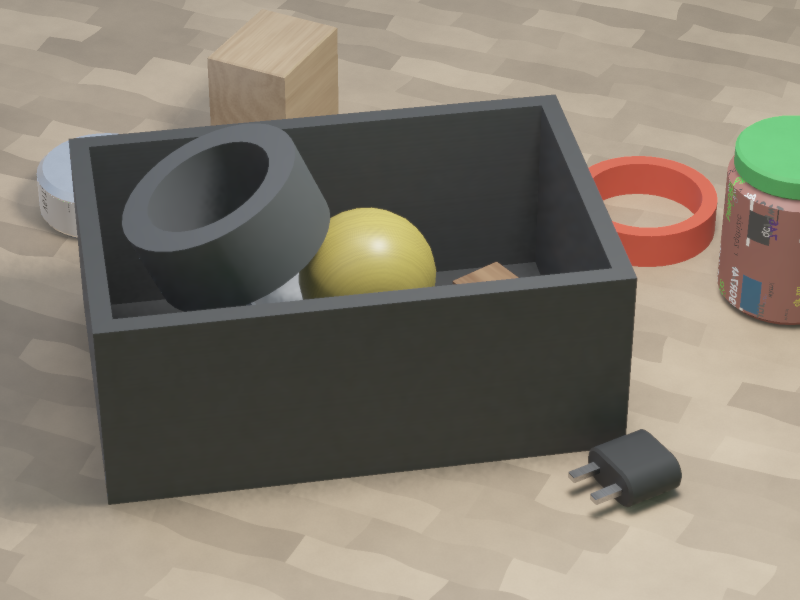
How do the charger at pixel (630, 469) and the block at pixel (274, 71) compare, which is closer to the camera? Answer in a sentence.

Between the charger at pixel (630, 469) and the block at pixel (274, 71), the one more in the foreground is the charger.

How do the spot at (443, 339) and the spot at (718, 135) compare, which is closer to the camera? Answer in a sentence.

Between the spot at (443, 339) and the spot at (718, 135), the one more in the foreground is the spot at (443, 339).

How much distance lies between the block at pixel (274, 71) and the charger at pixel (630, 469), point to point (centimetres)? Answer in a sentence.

The distance from the block at pixel (274, 71) to the charger at pixel (630, 469) is 40 centimeters.

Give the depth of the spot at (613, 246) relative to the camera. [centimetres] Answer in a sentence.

The distance from the camera to the spot at (613, 246) is 137 centimeters.

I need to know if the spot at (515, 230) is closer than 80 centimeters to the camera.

No

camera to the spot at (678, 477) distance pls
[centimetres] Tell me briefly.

The spot at (678, 477) is at a depth of 137 centimeters.

